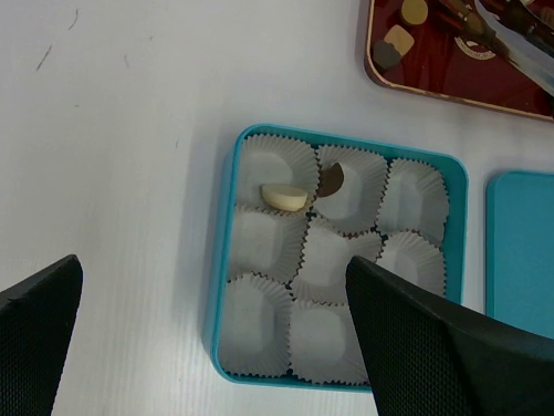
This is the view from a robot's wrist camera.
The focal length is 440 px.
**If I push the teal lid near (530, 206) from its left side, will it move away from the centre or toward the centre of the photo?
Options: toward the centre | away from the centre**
away from the centre

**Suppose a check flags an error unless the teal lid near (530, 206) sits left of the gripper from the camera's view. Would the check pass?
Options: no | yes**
no

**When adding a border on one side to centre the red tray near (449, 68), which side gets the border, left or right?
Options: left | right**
right

